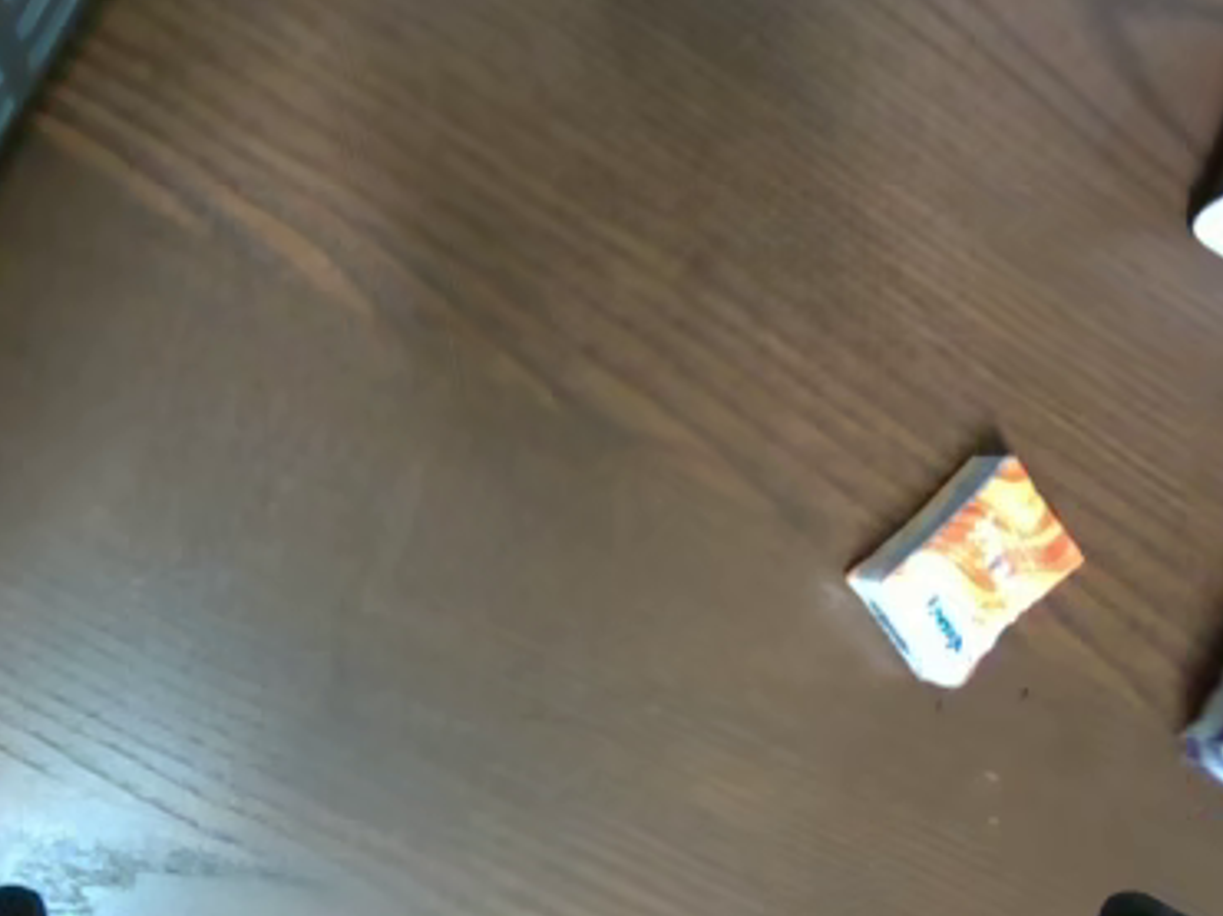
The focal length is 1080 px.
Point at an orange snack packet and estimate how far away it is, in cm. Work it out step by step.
Pixel: (983, 553)
Edges: (894, 639), (1044, 499)
Size in the image = sqrt((1044 - 894)^2 + (639 - 499)^2) = 205 px
Actual size ≈ 7.4 cm
Distance = focal length * actual size / size in the image = 1080 * 7.4 / 205 = 39.0 cm
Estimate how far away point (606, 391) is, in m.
0.39
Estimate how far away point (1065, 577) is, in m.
0.43
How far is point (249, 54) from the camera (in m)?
0.35
